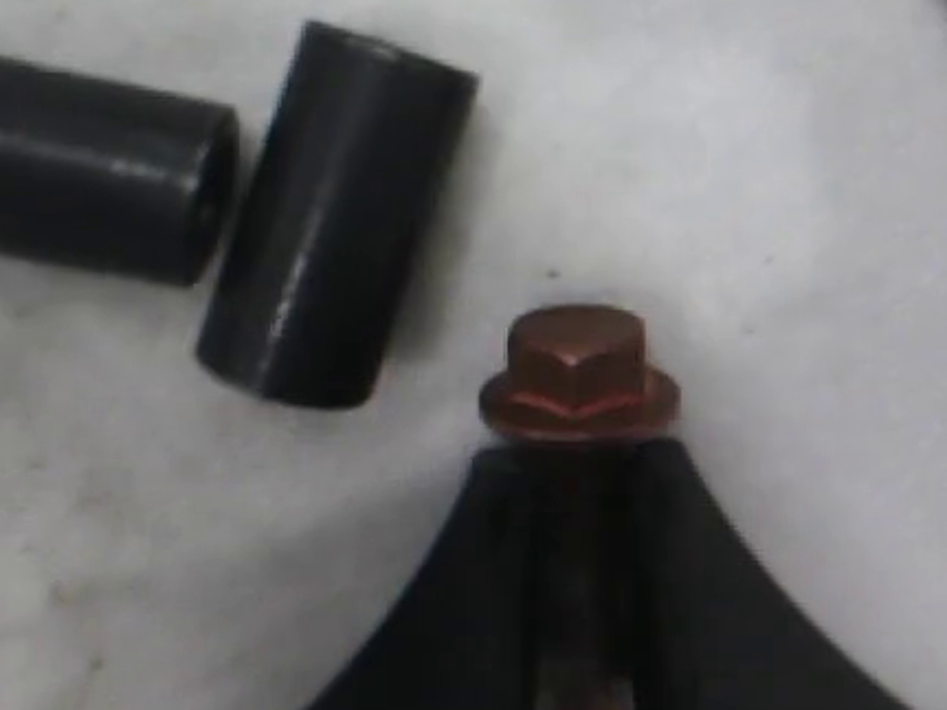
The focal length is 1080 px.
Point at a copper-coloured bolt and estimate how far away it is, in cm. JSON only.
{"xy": [581, 374], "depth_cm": 10.0}
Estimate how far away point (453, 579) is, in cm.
8.9
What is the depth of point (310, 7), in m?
0.104
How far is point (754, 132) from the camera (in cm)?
11.1
